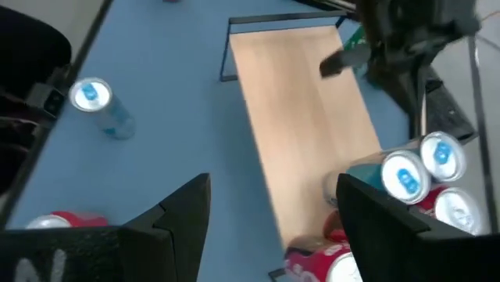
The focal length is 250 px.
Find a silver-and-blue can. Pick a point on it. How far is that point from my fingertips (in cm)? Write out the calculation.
Where the fingertips would meet: pixel (276, 185), depth ≈ 10.9 cm
Silver-and-blue can: pixel (92, 99), depth ≈ 34.6 cm
Forward = object depth − fingertip depth = 34.6 − 10.9 = 23.7 cm
Right of the fingertips ≈ -23.2 cm
Down from the fingertips ≈ -7.8 cm
Distance = √(forward² + right² + down²) = √(23.7² + (-23.2)² + (-7.8)²) = 34.1 cm
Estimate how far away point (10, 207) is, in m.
0.404
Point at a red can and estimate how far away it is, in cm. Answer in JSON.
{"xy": [59, 219], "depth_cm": 31.0}
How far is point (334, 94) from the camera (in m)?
0.409
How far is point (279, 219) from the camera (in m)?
0.341
